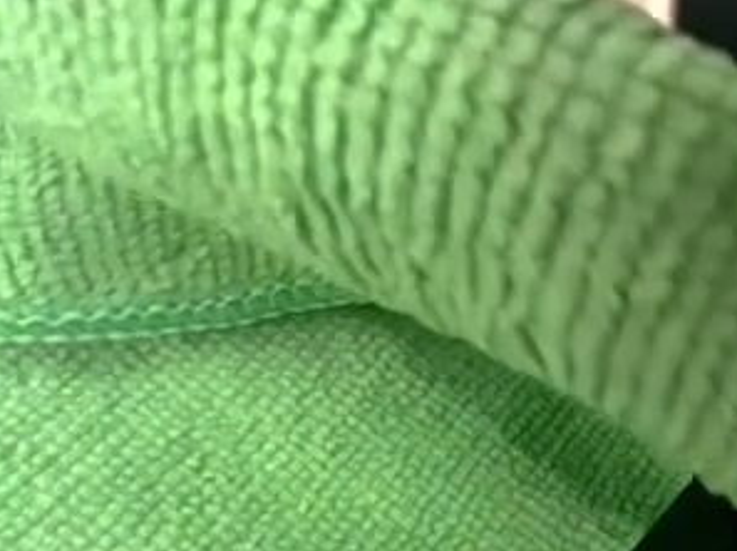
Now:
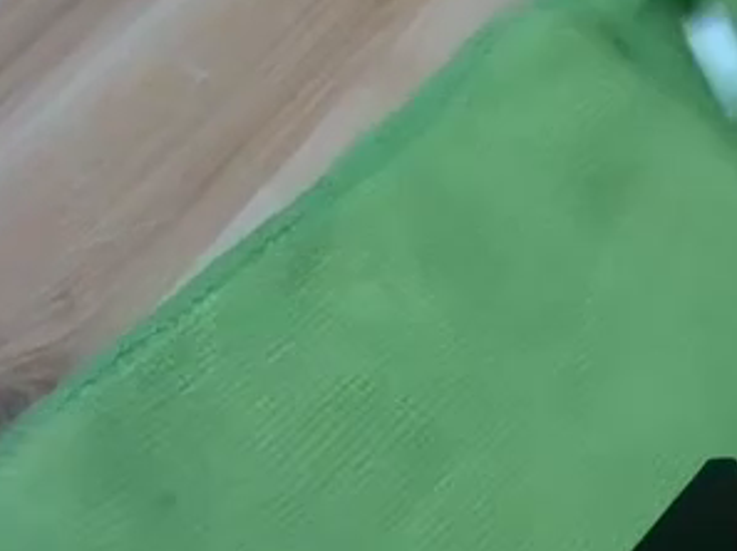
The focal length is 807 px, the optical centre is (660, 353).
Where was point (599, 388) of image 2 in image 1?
out of view
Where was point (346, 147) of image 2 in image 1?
out of view
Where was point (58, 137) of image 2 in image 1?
out of view
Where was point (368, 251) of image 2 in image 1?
out of view
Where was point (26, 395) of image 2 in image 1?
out of view
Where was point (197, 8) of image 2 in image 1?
out of view
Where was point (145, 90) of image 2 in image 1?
out of view
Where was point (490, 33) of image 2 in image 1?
out of view
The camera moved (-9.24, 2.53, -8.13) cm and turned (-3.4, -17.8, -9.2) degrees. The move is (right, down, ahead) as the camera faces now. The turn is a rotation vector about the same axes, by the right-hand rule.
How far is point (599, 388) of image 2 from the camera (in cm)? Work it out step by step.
Match in image 1: out of view, so can't triangulate
Depth by eye ≈ 17.0 cm
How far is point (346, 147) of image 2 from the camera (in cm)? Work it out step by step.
Match in image 1: out of view, so can't triangulate
Depth by eye ≈ 17.1 cm
